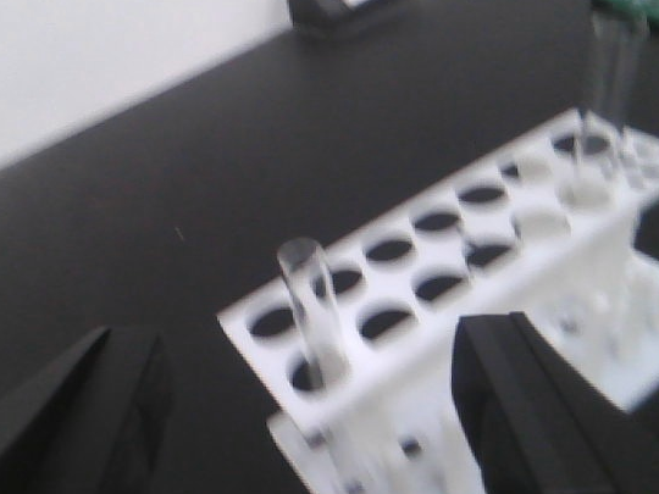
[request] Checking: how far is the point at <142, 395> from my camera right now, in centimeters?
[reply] It's roughly 10.0 centimeters from the lens.
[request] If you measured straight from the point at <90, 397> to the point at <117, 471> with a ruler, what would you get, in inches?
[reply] I'd say 0.5 inches.
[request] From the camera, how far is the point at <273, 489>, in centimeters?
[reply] About 29.9 centimeters.
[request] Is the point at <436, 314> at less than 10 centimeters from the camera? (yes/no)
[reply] No
